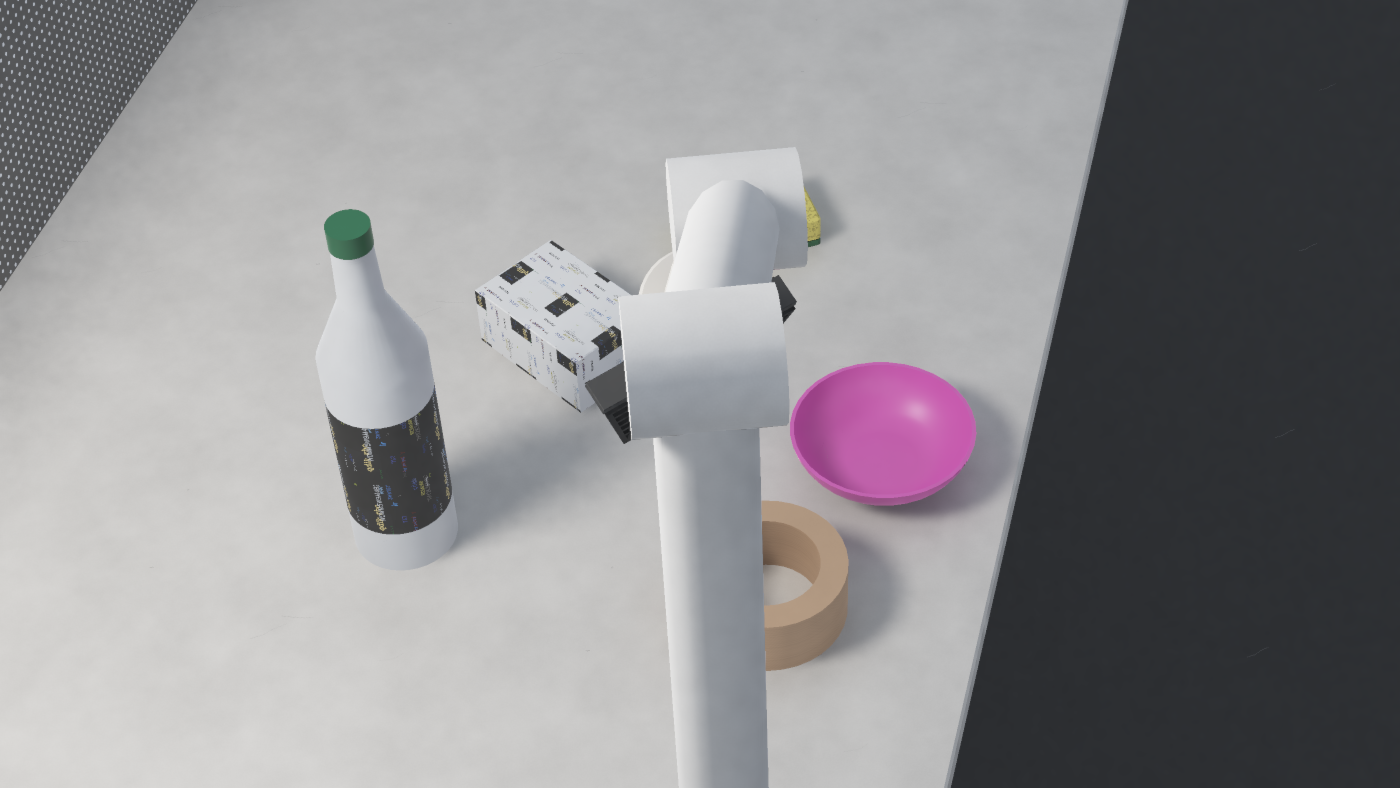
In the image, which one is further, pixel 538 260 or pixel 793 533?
pixel 538 260

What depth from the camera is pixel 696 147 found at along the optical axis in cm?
199.6

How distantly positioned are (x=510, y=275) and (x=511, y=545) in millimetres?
235

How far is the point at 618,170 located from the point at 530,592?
1.518 ft

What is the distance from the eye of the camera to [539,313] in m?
1.780

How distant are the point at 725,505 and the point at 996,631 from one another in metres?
1.631

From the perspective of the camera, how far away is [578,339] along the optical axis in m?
1.759

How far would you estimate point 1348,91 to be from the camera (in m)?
3.165

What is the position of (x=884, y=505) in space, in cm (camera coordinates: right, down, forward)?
(13.3, 8.1, 168.0)

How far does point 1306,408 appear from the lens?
2.759 meters

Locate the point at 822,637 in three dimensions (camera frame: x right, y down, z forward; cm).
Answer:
(8.4, 16.8, 160.1)

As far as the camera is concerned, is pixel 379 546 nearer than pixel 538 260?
Yes

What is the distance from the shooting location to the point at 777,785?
1.539 metres

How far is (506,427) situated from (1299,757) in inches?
41.85

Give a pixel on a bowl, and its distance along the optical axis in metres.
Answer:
[882, 433], 1.751 metres

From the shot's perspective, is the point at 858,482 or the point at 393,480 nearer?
the point at 393,480

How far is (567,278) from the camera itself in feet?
5.925

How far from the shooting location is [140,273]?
6.265 ft

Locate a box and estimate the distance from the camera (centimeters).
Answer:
[554, 321], 177.3 centimeters
